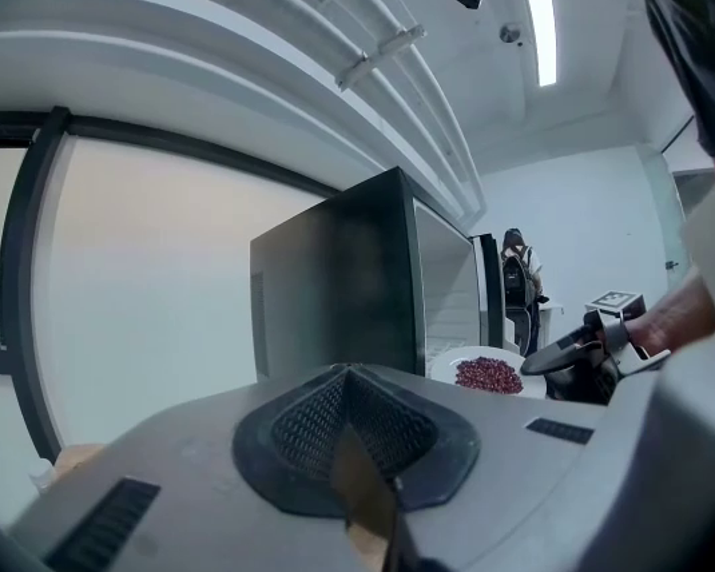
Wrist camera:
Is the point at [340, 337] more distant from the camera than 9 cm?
Yes
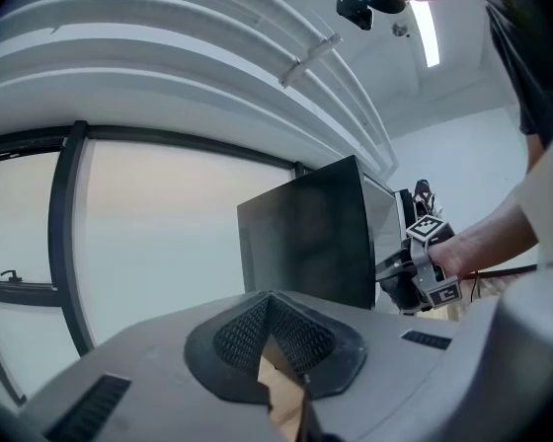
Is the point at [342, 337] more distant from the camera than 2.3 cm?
Yes
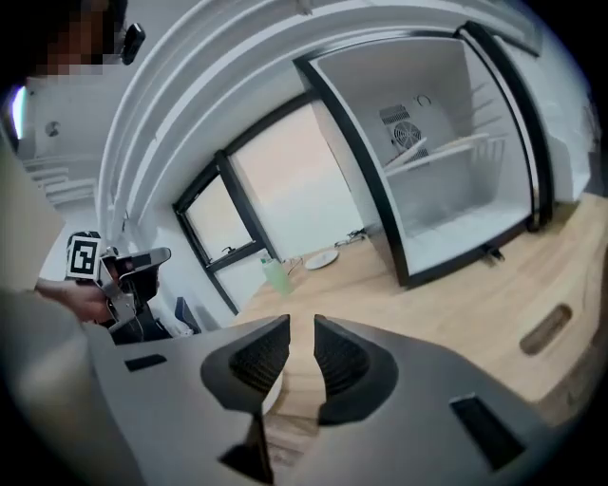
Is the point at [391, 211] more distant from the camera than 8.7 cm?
Yes
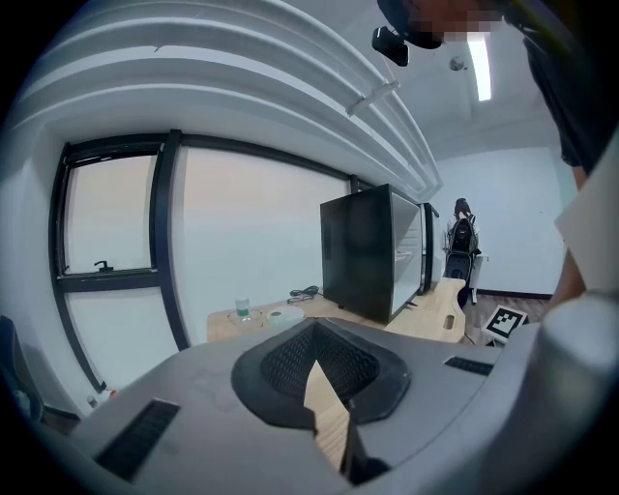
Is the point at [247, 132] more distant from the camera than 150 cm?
No
